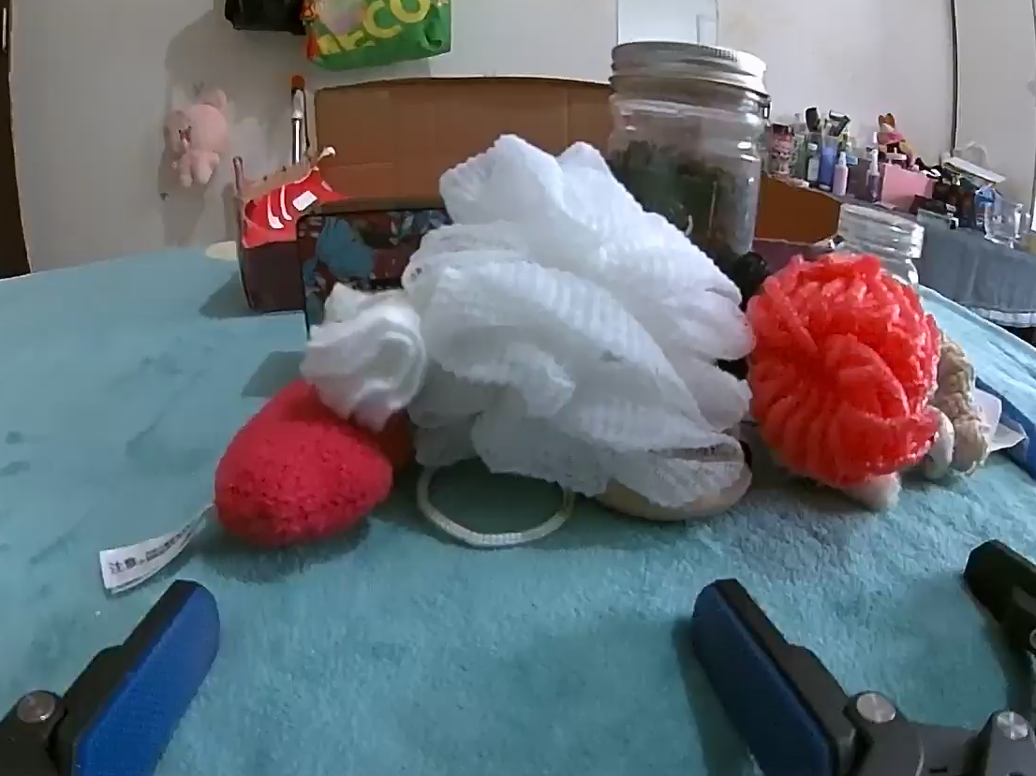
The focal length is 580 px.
Query: what is distance between the teal blanket located at [439, 763] and the red knitted heart located at [299, 475]
[cm] Round it.
Result: Estimated: 6 centimetres.
Query: What's the z-distance of the teal blanket located at [439, 763] from the camera? [cm] Round it.
Result: Roughly 8 centimetres.
Query: Am I right that the red knitted heart located at [299, 475] is wider than 2 centimetres? Return a boolean.
Result: true
